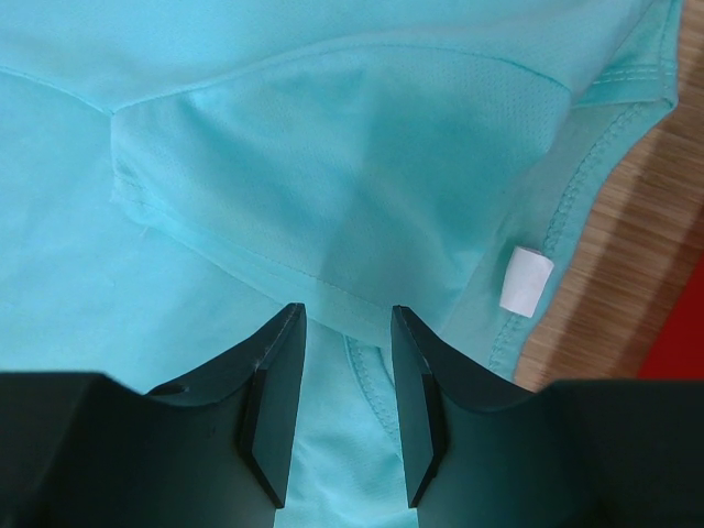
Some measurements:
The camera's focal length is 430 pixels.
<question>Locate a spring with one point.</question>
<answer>spring not visible</answer>
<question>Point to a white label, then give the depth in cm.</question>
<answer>523,278, 16 centimetres</answer>
